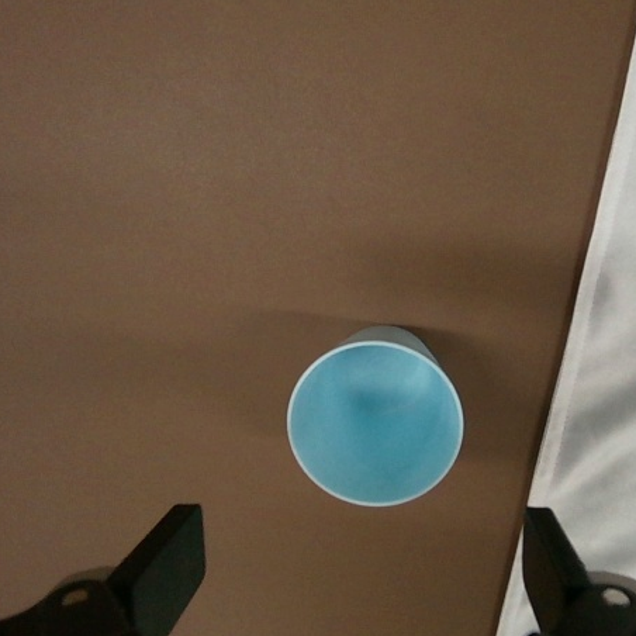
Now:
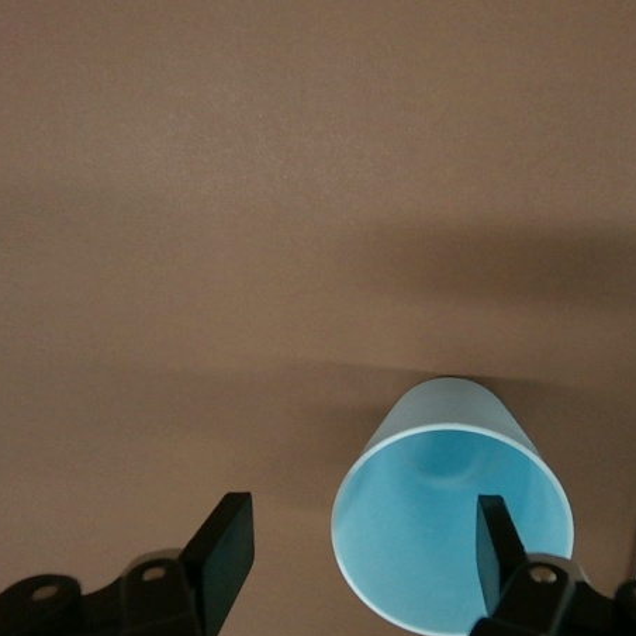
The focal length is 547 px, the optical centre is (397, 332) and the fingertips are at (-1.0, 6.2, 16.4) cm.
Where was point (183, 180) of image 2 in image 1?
[176, 160]
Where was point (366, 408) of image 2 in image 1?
[317, 349]
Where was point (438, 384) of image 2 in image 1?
[375, 329]
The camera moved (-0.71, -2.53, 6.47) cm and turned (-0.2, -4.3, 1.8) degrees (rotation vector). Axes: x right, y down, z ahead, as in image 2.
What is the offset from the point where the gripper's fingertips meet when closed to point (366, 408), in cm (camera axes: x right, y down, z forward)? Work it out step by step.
Match in image 1: (317, 349)
Lens distortion: small
Corrected for the turn = (317, 349) rotated by (0.2, 4.3, -1.8) degrees = (359, 349)
Shift in y = 349 - 408 = -59 px
Pixels from centre = 349 - 332 = 17 px
Depth = (focal length * move down - pixels from centre * move ahead) / shift = (547 * (-2.53) - 17 * 6.47) / (-59) = (-1383.91 - 109.99) / (-59) = -1493.9 / (-59) = 25.3 cm
Right of the camera = (x - centre x) * depth / focal length = (366 - 397) * 25.3 / 547 = -1.4 cm
Down from the camera = (y - centre y) * depth / focal length = (408 - 332) * 25.3 / 547 = 3.5 cm
From the fingertips = (right, down, depth) - fingertips = (-1.4, 3.5, 25.3) - (-1.0, 6.2, 16.4) = (-0.4, -2.7, 8.9) cm
Is that point where the fingertips would close? no
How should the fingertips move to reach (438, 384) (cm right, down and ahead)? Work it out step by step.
Match in image 1: (375, 329)
Lens distortion: small
Corrected for the turn = (375, 329) rotated by (0.2, 4.3, -1.8) degrees = (416, 327)
Shift in y = 327 - 384 = -57 px
Pixels from centre = 327 - 332 = -5 px
Depth = (focal length * move down - pixels from centre * move ahead) / shift = (547 * (-2.53) - (-5) * 6.47) / (-57) = (-1383.91 - (-32.35)) / (-57) = -1351.56 / (-57) = 23.7 cm
Right of the camera = (x - centre x) * depth / focal length = (438 - 397) * 23.7 / 547 = 1.8 cm
Down from the camera = (y - centre y) * depth / focal length = (384 - 332) * 23.7 / 547 = 2.3 cm
From the fingertips = (right, down, depth) - fingertips = (1.8, 2.3, 23.7) - (-1.0, 6.2, 16.4) = (2.8, -3.9, 7.3) cm
Is that point where the fingertips would close? no
